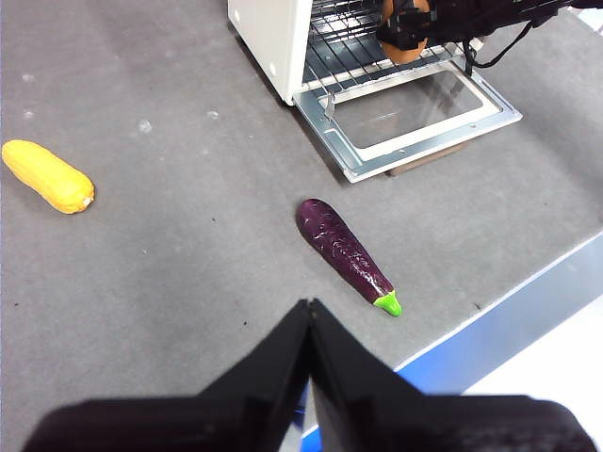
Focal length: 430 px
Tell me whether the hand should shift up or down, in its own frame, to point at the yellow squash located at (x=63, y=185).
down

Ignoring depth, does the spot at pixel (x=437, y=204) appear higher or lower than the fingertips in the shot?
Higher.

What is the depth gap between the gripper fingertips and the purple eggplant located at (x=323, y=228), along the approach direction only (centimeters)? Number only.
34.9

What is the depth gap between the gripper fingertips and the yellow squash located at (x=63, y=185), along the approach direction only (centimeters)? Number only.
34.9

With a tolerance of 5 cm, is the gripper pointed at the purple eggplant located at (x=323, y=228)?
No.

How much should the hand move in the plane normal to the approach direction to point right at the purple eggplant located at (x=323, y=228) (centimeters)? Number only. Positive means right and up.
[1.6, -10.1]

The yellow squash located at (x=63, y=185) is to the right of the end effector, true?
No.

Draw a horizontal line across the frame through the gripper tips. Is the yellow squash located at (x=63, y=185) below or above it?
Above.

